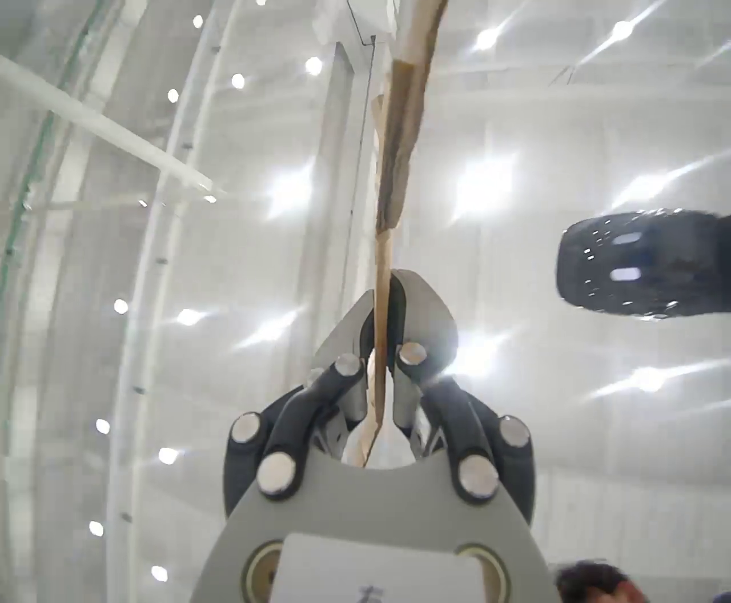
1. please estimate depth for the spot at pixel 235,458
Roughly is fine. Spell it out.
Six centimetres.
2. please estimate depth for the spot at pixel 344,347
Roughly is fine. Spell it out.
Ten centimetres.
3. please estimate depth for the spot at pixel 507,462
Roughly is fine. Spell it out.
Six centimetres.
